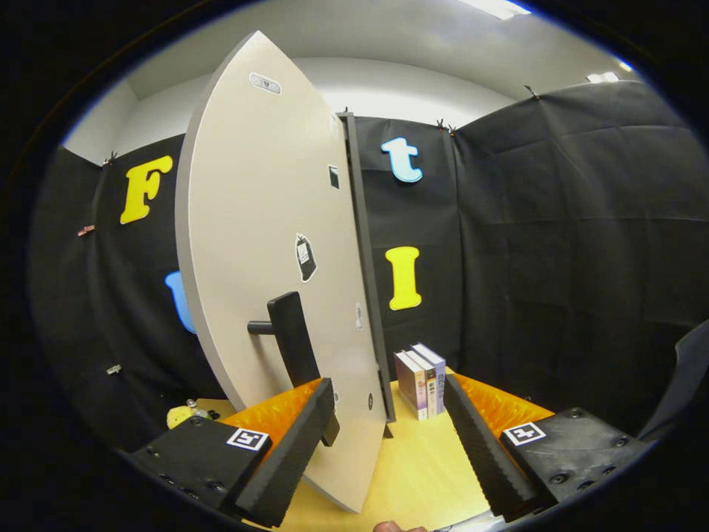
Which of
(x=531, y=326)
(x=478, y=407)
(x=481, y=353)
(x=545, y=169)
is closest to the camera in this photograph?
(x=478, y=407)

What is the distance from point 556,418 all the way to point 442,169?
1225mm

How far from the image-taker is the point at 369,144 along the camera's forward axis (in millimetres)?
951

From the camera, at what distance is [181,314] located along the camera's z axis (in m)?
0.709

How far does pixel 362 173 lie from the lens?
3.108ft

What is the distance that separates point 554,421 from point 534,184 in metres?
1.003

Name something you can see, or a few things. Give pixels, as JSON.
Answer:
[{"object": "dark bar handle", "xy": [290, 338]}, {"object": "shoe cabinet door", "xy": [260, 244]}, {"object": "yellow desk", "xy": [417, 468]}, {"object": "dark sticker", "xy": [306, 257]}]

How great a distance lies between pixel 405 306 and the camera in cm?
102.0

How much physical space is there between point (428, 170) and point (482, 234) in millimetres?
428

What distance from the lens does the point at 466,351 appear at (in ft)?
3.565

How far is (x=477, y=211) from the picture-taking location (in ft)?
3.376

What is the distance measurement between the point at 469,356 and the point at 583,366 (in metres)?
0.623

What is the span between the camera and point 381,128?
96.3cm

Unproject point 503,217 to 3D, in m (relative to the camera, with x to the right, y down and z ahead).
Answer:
(0.634, -0.253, 0.895)

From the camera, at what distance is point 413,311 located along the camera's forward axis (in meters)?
1.032

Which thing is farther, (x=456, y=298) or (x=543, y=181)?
(x=456, y=298)

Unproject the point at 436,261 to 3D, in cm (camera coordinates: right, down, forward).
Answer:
(36.8, -2.7, 105.8)

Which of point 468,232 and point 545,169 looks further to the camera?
point 468,232
